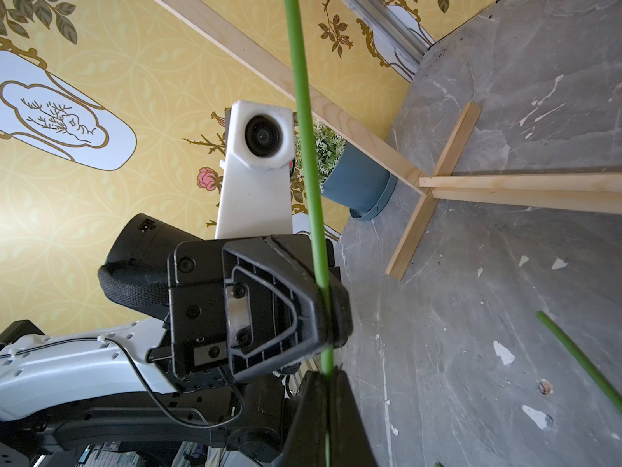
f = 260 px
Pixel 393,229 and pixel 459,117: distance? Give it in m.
Close to 0.200 meters.
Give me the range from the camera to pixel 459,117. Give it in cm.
42.1 centimeters from the camera.
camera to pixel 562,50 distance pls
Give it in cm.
Around 30.3 centimeters.
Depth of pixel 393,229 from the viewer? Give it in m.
Close to 0.446 meters.
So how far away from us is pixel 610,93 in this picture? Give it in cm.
Its depth is about 23.8 centimeters.
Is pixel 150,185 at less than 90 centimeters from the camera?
yes
